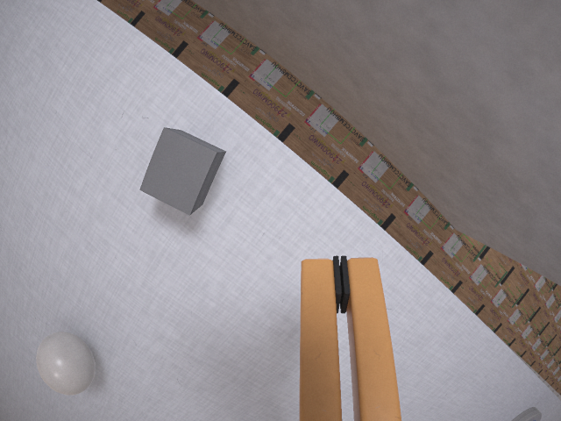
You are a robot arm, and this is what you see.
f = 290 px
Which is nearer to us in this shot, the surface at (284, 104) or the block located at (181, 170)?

block located at (181, 170)

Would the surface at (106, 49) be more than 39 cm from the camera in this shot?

no

